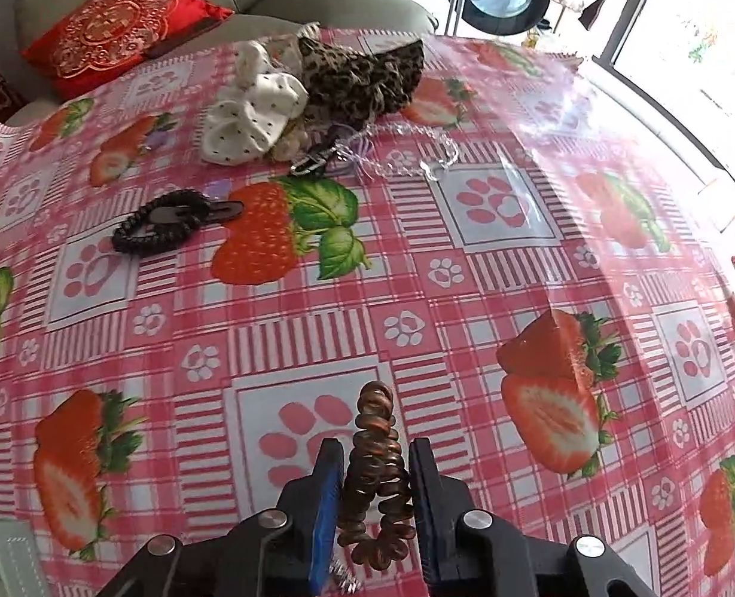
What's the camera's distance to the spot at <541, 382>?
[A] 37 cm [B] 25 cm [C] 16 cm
C
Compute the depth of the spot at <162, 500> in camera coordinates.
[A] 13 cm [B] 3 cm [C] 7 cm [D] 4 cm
A
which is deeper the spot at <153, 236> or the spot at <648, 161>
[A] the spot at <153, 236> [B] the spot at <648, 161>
B
